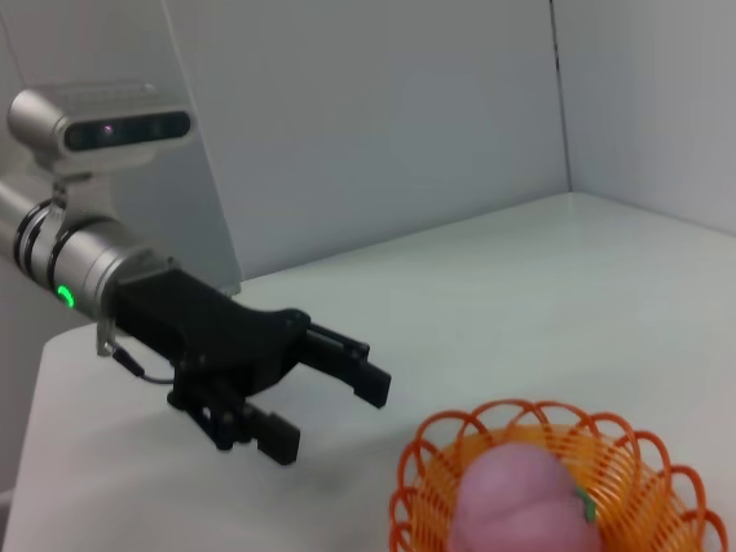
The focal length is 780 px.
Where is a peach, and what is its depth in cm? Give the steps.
Position in the image: (521, 531)
Opposite edges: (453, 515), (585, 515)
Size in the image = 585 - 453 = 132 px
Physical size ≈ 5.1 cm
Distance = focal length * physical size / size in the image = 780 * 5.1 / 132 = 30.1 cm
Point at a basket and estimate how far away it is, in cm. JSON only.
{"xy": [648, 480], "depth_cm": 34.5}
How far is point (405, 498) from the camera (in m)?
0.355
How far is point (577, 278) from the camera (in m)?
0.672
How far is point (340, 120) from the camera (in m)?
0.840
